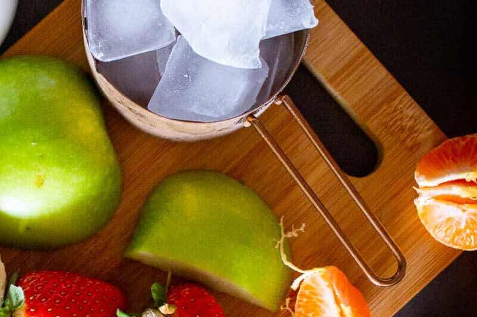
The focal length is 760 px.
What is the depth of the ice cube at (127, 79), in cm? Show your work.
Endpoints: (98, 71), (161, 71)
Actual size ≈ 2.2 cm
Size in pixels = 161 - 98 = 63 px
Depth = focal length * actual size / size in pixels = 760 * 2.2 / 63 = 26.5 cm
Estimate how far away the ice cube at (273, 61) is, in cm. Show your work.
Endpoints: (275, 37), (265, 103)
Actual size ≈ 2.3 cm
Size in pixels = sqrt((275 - 265)^2 + (103 - 37)^2) = 67 px
Depth = focal length * actual size / size in pixels = 760 * 2.3 / 67 = 26.1 cm
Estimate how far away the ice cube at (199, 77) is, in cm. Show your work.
Endpoints: (162, 73), (255, 102)
Actual size ≈ 3.3 cm
Size in pixels = sqrt((255 - 162)^2 + (102 - 73)^2) = 97 px
Depth = focal length * actual size / size in pixels = 760 * 3.3 / 97 = 25.9 cm
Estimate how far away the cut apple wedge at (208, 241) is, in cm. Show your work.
Endpoints: (138, 216), (291, 273)
Actual size ≈ 6.1 cm
Size in pixels = sqrt((291 - 138)^2 + (273 - 216)^2) = 163 px
Depth = focal length * actual size / size in pixels = 760 * 6.1 / 163 = 28.4 cm
